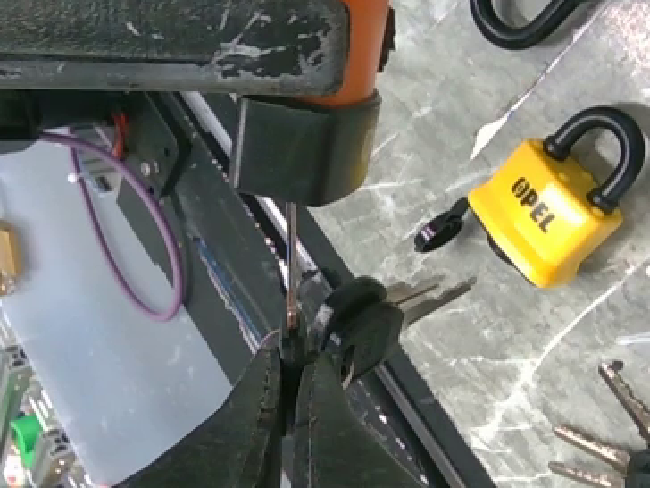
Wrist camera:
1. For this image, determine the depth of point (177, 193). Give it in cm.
approximately 48.8 cm
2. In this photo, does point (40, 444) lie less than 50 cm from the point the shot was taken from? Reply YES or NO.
NO
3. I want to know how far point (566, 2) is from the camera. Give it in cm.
approximately 24.4 cm
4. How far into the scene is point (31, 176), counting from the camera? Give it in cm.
approximately 67.7 cm
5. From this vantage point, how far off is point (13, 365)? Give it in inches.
approximately 33.2 in
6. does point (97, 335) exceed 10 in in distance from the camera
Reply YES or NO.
YES
